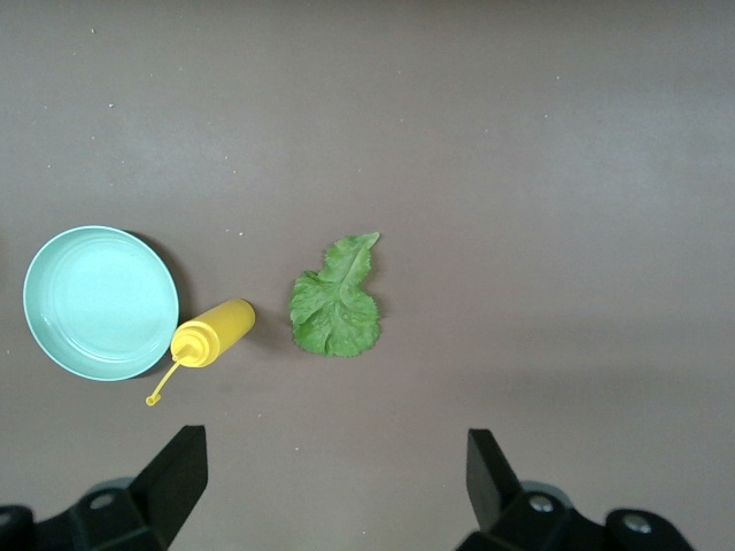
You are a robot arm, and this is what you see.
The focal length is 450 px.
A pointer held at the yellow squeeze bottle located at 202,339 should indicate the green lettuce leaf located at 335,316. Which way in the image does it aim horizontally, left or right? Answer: Right.
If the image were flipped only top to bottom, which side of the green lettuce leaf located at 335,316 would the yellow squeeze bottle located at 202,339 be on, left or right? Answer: Left.
